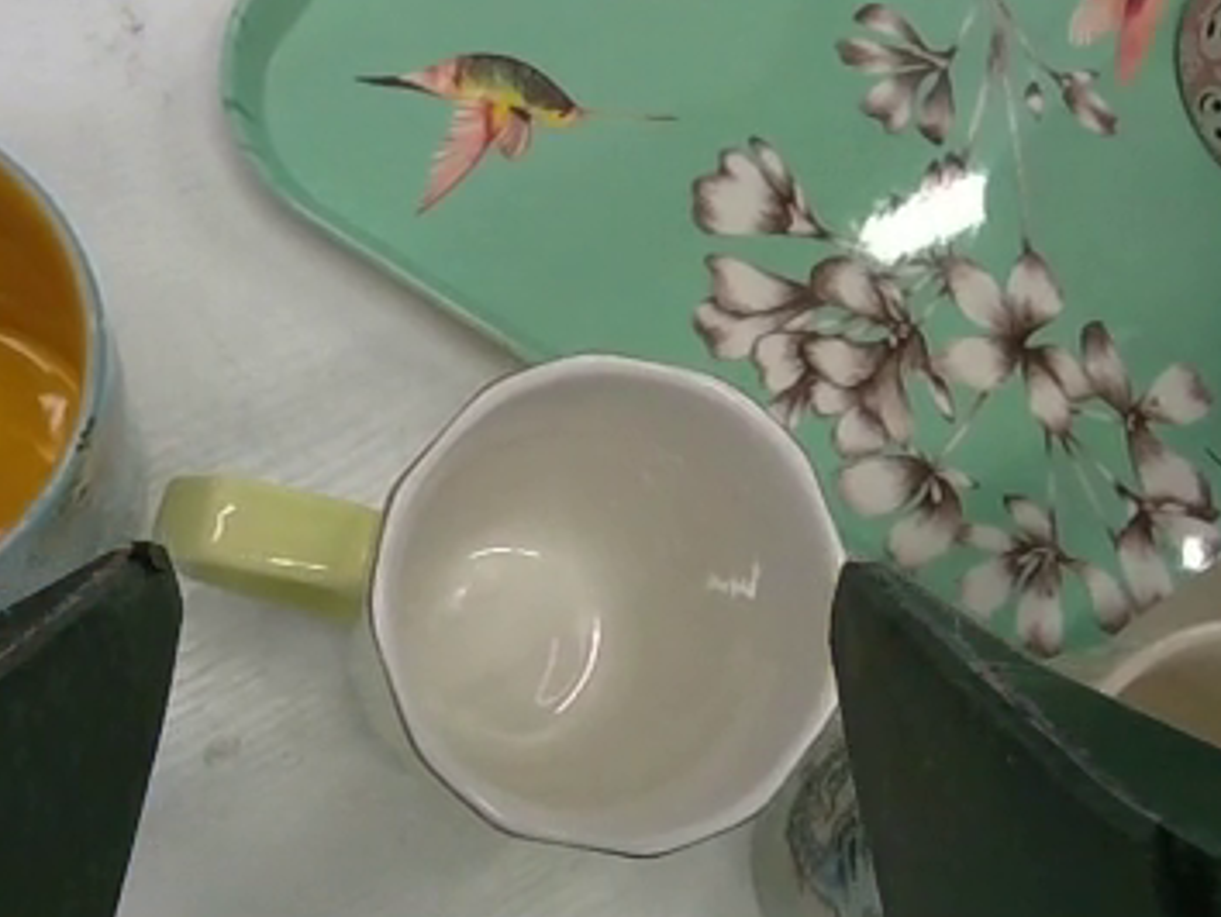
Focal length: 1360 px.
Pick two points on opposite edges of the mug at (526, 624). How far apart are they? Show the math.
Real size ≈ 7.3 cm
Endpoints: (460, 416), (598, 850)
Size in the image = √((598 - 460)² + (850 - 416)²) = 455 px
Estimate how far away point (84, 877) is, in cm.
12.4
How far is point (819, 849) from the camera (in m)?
0.311
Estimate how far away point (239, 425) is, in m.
0.328
